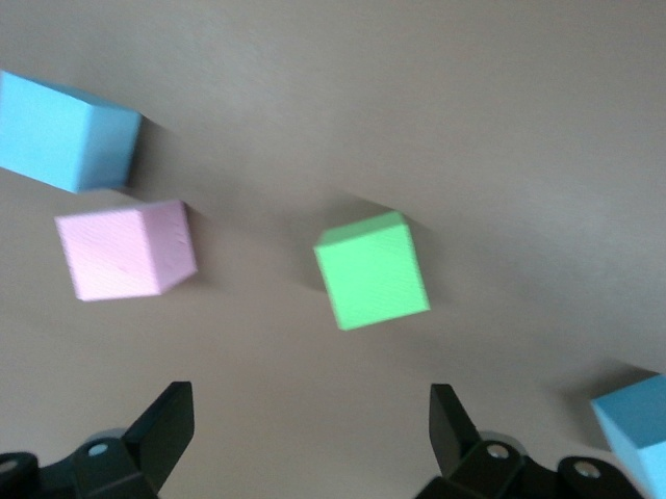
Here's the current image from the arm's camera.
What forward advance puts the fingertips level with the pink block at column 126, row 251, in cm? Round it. 11
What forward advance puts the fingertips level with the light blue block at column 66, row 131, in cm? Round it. 11
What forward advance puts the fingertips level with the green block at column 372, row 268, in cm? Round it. 10
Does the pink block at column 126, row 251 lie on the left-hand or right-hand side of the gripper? left
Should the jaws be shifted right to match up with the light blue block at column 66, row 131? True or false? false
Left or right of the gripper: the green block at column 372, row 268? right
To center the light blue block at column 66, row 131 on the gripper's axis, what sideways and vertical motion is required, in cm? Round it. 16 left, 13 up
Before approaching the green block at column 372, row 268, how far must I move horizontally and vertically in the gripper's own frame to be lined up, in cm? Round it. 3 right, 4 up
